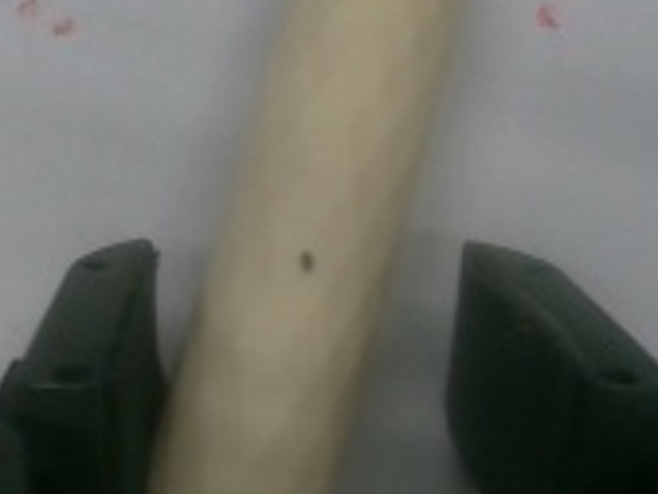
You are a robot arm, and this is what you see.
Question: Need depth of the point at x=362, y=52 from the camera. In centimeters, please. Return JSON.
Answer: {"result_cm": 9.5}

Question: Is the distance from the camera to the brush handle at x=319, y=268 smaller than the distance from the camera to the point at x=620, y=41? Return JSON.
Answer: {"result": true}

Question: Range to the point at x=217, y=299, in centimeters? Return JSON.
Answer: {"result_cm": 9.4}

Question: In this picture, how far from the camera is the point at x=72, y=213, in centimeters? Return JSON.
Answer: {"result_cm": 11.5}

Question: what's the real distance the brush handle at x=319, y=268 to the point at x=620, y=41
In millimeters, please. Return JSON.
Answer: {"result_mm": 63}

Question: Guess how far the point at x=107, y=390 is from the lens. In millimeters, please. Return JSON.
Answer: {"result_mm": 69}

